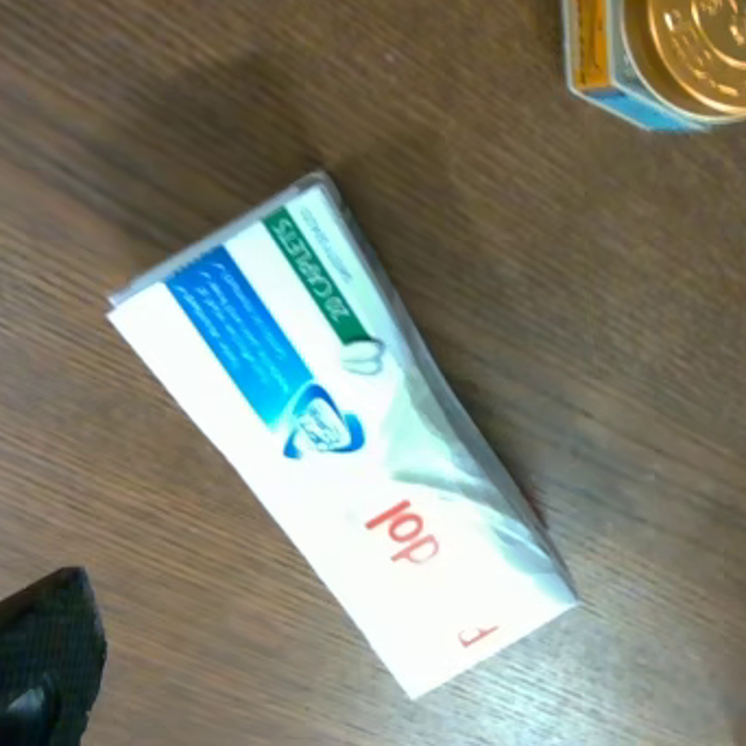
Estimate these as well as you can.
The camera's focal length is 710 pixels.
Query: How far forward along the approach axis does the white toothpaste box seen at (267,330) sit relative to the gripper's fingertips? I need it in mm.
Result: Estimated 59 millimeters.
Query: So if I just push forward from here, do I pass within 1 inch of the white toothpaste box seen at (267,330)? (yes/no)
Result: no
